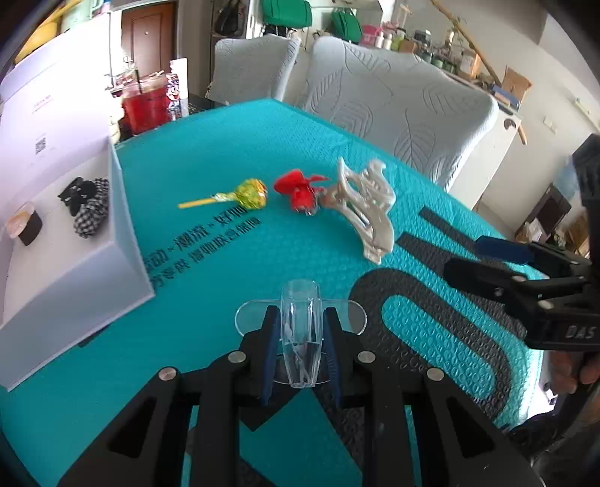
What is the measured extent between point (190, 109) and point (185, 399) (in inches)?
22.26

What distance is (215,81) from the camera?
695 millimetres

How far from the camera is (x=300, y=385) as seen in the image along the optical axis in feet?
0.343

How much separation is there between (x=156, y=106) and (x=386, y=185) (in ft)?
1.275

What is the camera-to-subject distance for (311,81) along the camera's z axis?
0.433 m

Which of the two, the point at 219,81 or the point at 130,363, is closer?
the point at 130,363

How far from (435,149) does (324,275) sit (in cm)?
38.2

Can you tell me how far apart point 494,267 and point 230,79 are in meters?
0.939

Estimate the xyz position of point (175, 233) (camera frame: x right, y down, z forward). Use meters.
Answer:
(-0.103, -0.017, 0.173)

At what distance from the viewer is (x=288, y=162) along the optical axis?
25.7cm

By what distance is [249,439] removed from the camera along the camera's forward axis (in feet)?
0.300

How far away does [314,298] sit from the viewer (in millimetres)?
120

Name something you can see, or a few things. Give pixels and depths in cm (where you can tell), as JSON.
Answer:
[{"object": "red hair clip", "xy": [300, 191], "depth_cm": 19.4}, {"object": "red drink jug", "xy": [144, 105], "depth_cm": 26.4}, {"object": "black checked scrunchie", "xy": [86, 206]}, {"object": "lollipop", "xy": [248, 195], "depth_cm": 18.3}, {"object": "open white box", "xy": [75, 240]}, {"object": "clear plastic stand", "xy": [300, 333]}]

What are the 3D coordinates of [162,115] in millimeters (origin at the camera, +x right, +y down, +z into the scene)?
(-245, -249, 304)

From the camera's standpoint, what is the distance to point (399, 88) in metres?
0.360

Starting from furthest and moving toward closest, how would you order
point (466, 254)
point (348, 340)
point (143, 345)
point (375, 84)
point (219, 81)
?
1. point (219, 81)
2. point (375, 84)
3. point (466, 254)
4. point (143, 345)
5. point (348, 340)

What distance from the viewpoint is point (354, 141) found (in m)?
0.308
